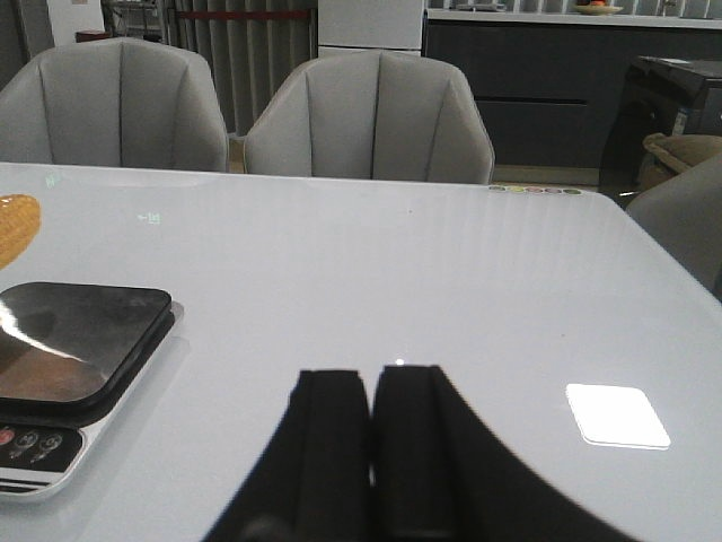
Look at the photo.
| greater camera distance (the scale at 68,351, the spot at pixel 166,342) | the spot at pixel 166,342 |
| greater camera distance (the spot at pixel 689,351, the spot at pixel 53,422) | the spot at pixel 689,351 |
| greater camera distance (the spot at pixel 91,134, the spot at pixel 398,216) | the spot at pixel 91,134 |
